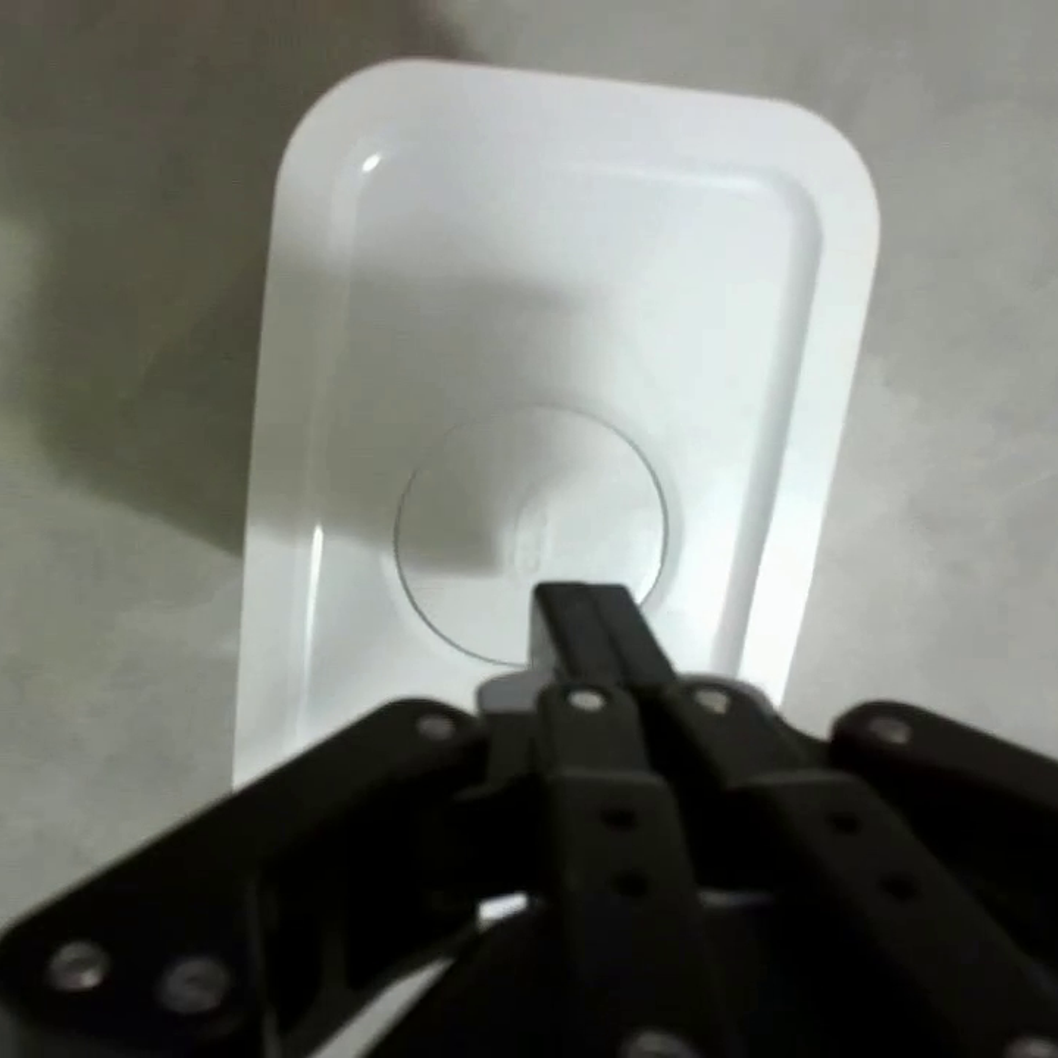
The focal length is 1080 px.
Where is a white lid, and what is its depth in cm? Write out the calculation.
Position in the image: (573, 338)
Endpoints: (255, 416), (834, 470)
Size in the image = √((834 - 255)² + (470 - 416)²) = 582 px
Physical size ≈ 10.6 cm
Distance from the camera = focal length · physical size / size in the image = 1080 · 10.6 / 582 = 19.7 cm
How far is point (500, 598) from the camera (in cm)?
20.1
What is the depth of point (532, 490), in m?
0.195
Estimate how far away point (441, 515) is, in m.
0.195
